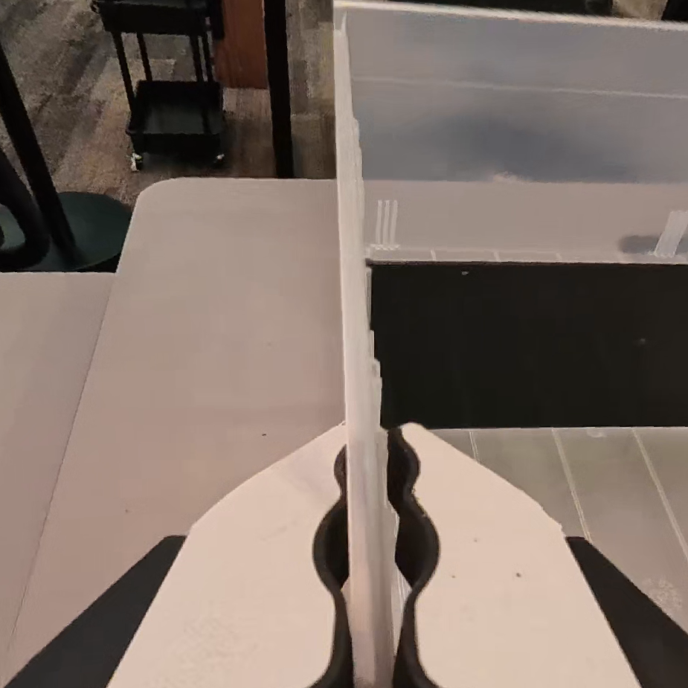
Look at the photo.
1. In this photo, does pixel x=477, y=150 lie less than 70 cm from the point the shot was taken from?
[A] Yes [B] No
A
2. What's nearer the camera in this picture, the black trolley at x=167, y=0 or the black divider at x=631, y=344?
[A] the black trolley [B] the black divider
B
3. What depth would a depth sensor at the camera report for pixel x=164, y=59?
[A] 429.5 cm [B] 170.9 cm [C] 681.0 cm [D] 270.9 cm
D
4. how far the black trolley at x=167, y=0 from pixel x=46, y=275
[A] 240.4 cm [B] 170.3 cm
B
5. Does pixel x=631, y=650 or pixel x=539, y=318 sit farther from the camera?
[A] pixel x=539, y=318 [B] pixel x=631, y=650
A
